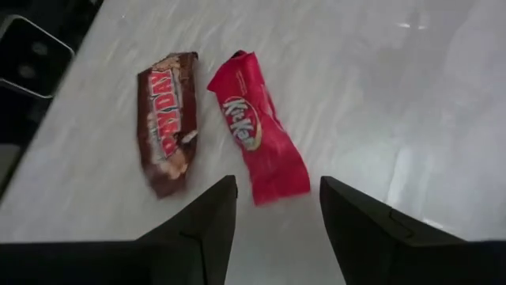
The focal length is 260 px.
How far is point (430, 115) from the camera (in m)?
0.137
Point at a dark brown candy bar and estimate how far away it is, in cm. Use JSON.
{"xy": [166, 99], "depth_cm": 14.1}
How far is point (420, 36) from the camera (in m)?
0.150
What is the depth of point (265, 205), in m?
0.141
